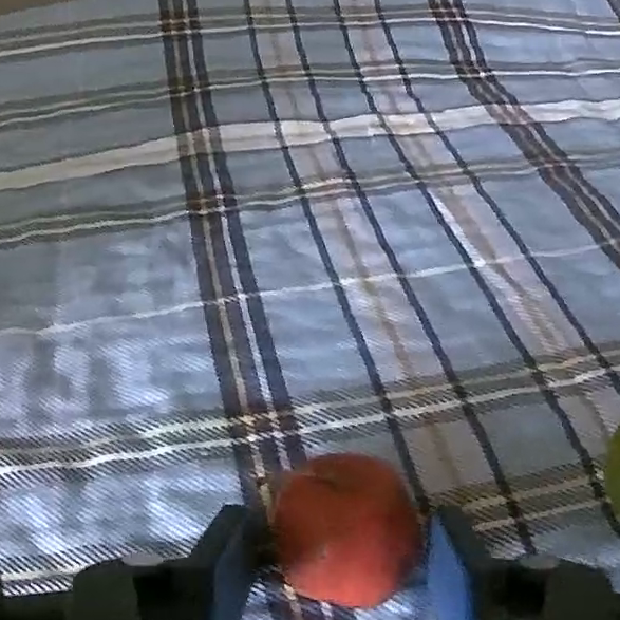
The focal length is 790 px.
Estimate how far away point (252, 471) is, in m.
0.184
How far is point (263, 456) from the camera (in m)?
0.188
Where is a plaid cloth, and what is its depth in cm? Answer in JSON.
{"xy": [23, 292], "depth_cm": 23.4}
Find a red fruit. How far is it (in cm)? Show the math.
Location: (345, 520)
Opposite edges: (346, 453), (346, 605)
Size in the image = 605 - 453 = 152 px
Actual size ≈ 3.0 cm
Distance from the camera = focal length * actual size / size in the image = 790 * 3.0 / 152 = 15.6 cm
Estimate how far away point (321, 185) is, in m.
0.271
